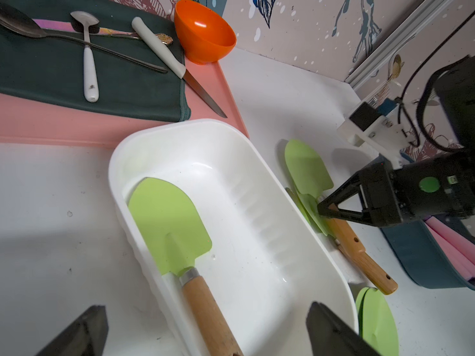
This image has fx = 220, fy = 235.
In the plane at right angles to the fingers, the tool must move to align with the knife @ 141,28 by 10.3 cm left and 14.4 cm up.
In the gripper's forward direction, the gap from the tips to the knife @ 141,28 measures 34.7 cm.
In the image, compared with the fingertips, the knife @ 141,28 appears higher.
